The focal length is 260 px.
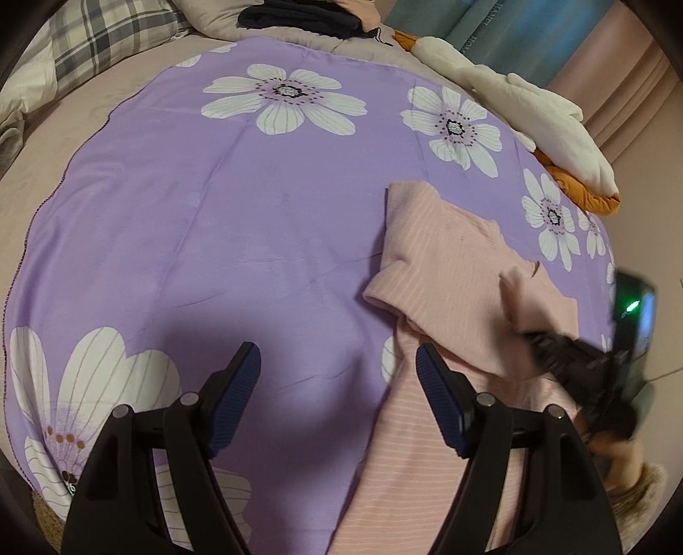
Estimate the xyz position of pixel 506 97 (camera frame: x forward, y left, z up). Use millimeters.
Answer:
(473, -441, 492)

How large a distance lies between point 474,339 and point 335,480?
168mm

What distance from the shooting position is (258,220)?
196mm

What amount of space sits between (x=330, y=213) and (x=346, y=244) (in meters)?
0.034

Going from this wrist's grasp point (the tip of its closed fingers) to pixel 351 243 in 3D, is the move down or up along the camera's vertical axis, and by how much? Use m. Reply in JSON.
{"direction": "up", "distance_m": 0.065}

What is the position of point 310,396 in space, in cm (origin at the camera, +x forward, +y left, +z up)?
(15.2, 2.0, -7.3)

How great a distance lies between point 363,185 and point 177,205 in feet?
0.600

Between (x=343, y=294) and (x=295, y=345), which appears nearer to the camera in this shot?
(x=295, y=345)

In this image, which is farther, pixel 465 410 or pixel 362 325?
pixel 362 325

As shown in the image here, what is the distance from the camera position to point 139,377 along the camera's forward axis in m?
0.114

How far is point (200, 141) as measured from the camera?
0.211 metres

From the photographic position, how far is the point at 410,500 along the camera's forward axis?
131mm

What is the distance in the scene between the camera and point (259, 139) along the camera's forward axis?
240mm

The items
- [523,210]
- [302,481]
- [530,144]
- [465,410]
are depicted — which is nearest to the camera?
[465,410]

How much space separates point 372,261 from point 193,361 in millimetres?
157

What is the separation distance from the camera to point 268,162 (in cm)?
22.9

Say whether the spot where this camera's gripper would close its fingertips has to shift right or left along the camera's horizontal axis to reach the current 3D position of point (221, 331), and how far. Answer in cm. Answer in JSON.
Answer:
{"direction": "left", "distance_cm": 7.5}

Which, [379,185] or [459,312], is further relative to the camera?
[379,185]

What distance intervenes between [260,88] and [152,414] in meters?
0.395

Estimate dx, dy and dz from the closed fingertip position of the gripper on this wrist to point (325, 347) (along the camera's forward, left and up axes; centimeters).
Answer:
(4.0, 1.1, -1.0)

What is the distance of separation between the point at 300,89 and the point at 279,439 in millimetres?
439

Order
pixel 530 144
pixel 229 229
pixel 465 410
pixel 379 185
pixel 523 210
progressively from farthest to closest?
pixel 530 144, pixel 523 210, pixel 379 185, pixel 229 229, pixel 465 410

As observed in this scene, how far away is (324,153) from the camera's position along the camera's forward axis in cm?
26.7

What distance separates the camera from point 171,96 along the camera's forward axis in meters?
0.227

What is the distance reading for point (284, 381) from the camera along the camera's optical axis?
0.151m

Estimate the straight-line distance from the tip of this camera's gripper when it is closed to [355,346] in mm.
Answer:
51

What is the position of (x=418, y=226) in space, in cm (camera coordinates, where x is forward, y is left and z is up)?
(22.4, -6.7, 4.7)
